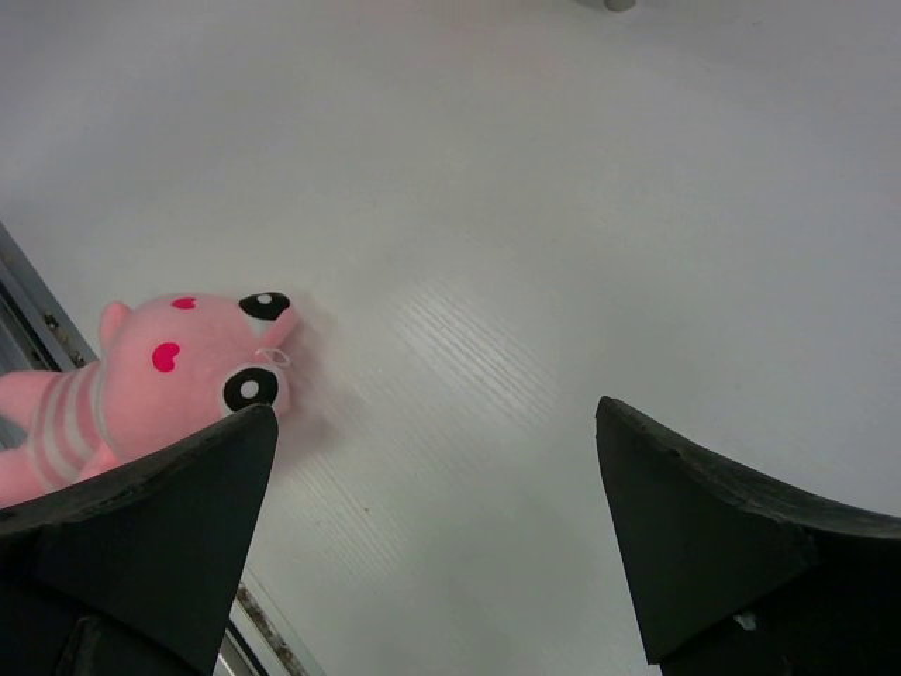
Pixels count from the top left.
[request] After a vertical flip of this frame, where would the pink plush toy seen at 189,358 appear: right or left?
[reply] left
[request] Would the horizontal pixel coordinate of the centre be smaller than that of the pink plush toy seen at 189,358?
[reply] no
